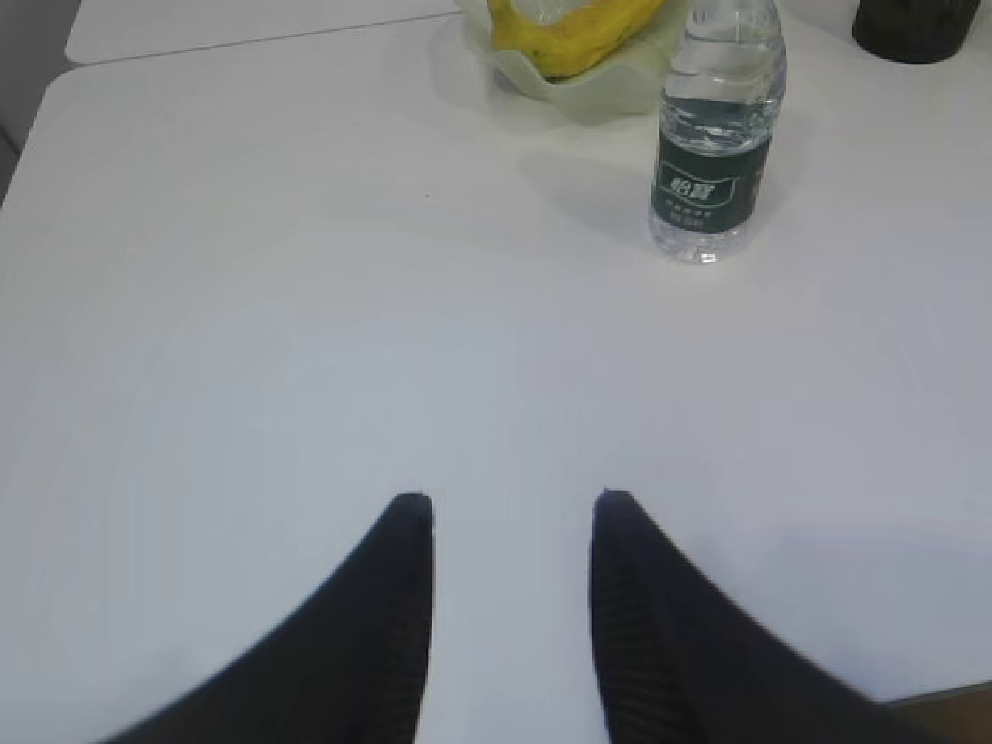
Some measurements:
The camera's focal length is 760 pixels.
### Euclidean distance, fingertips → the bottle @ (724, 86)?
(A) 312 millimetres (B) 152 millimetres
A

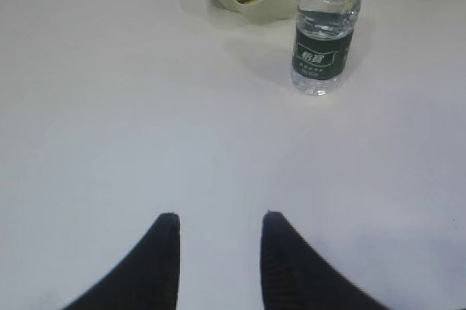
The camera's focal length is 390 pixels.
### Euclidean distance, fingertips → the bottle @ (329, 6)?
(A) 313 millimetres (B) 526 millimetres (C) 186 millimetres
A

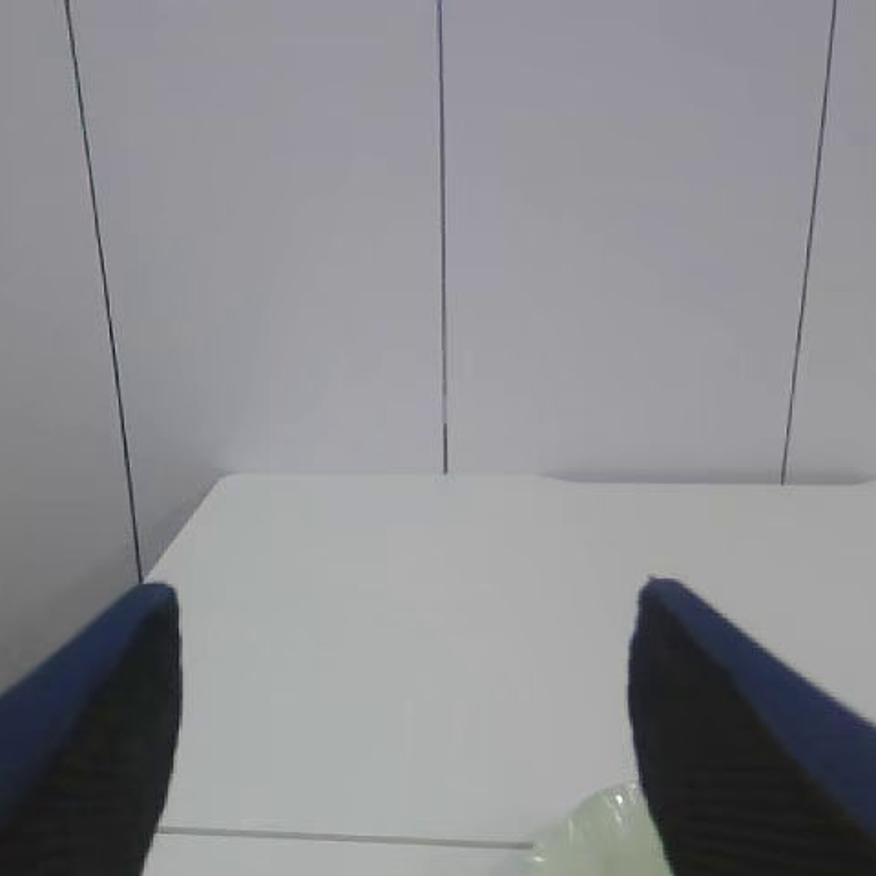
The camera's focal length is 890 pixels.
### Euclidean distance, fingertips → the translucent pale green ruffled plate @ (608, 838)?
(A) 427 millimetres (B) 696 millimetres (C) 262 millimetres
A

